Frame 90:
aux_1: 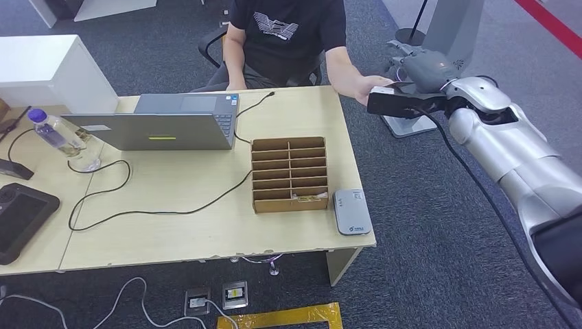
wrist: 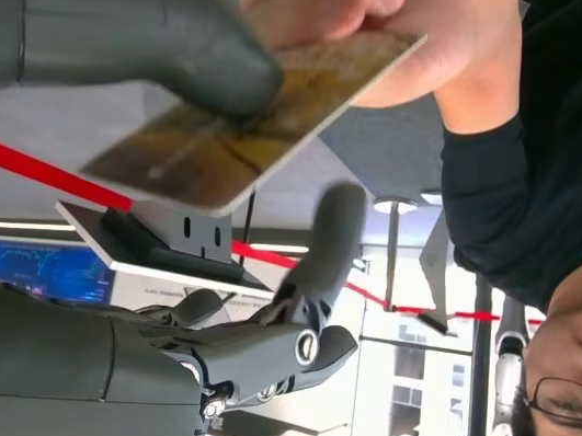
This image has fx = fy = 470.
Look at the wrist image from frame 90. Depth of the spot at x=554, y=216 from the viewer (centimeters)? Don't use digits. seventy centimetres
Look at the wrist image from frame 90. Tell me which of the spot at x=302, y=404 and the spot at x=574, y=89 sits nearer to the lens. the spot at x=574, y=89
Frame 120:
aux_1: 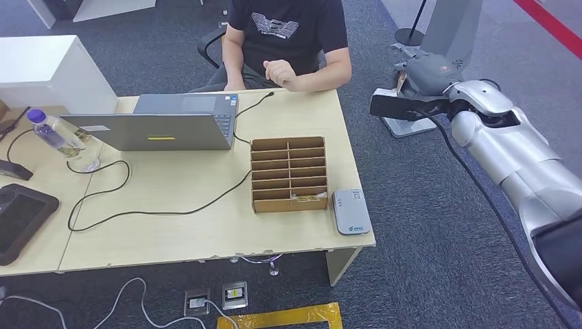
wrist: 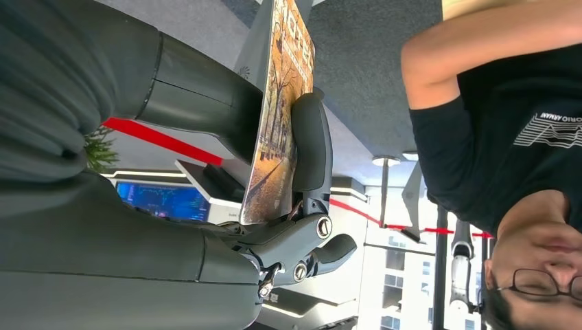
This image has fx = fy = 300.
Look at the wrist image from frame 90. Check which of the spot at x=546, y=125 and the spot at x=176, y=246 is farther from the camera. the spot at x=176, y=246
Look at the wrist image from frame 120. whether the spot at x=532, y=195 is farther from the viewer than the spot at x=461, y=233 no
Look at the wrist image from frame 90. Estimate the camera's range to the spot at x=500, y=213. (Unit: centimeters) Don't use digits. seventy centimetres
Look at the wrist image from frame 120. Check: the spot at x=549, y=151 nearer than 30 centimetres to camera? no
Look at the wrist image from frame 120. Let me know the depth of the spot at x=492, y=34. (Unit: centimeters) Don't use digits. forty-four centimetres
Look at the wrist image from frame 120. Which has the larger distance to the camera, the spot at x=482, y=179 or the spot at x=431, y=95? the spot at x=482, y=179
